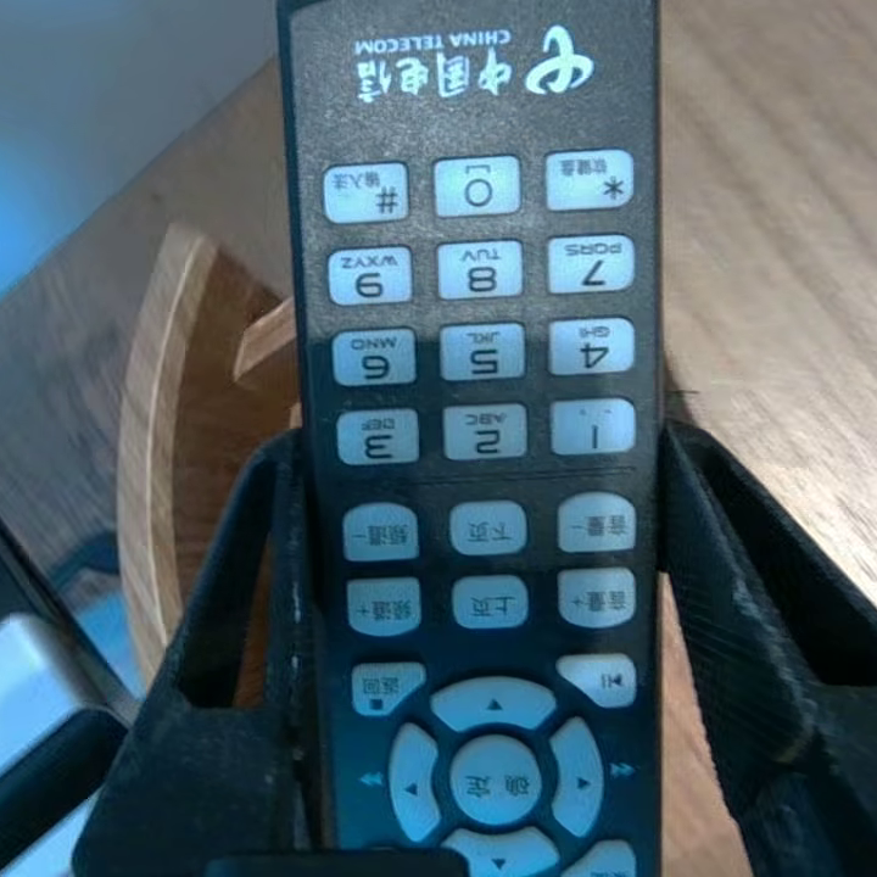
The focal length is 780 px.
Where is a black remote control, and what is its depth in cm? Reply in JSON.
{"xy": [473, 111], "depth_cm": 9.6}
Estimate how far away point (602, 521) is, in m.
0.103
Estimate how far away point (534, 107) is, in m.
0.095
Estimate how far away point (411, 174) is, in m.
0.097
